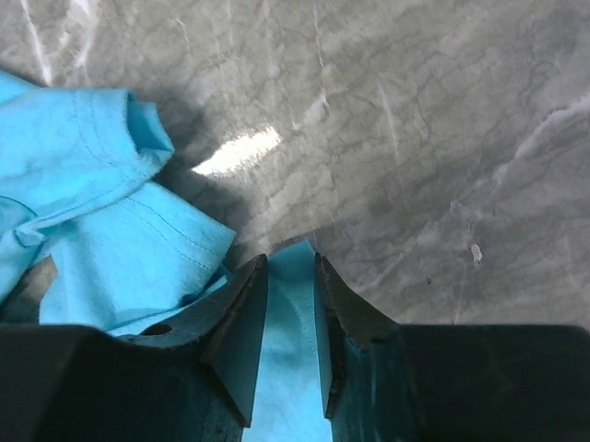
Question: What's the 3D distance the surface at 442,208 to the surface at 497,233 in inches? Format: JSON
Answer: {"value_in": 0.9}

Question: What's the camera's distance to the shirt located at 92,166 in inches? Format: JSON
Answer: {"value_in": 5.3}

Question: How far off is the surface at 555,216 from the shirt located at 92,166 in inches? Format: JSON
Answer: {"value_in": 6.8}

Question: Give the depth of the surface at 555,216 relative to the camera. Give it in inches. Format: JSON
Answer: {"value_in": 5.2}

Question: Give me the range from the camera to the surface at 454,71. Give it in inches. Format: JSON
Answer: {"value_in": 5.0}

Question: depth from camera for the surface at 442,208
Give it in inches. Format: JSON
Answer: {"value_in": 5.5}

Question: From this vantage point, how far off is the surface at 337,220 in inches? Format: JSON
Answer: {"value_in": 5.8}

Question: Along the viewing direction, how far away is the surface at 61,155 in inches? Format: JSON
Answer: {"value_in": 5.2}

